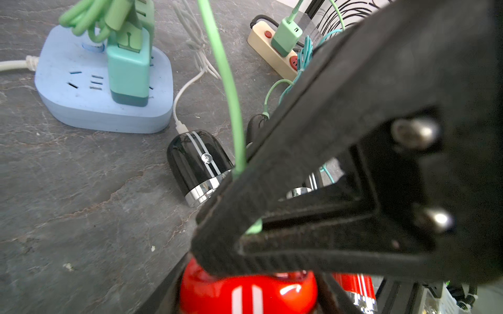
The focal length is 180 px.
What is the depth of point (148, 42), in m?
0.137
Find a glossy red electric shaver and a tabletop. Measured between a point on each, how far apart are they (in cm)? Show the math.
Glossy red electric shaver: pixel (245, 296), depth ≈ 5.8 cm
Tabletop: pixel (81, 203), depth ≈ 13.5 cm
Gap in the image plane ≈ 12.8 cm
Depth gap = 13.5 - 5.8 = 7.7 cm
Straight-line distance = sqrt(gap in the image plane^2 + depth gap^2) = sqrt(12.8^2 + 7.7^2) = 14.9 cm
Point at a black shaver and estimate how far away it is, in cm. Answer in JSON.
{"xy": [198, 163], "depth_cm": 16.2}
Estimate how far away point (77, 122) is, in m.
0.148
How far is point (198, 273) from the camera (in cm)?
6.4
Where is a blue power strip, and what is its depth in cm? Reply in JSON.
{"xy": [81, 92], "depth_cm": 14.1}
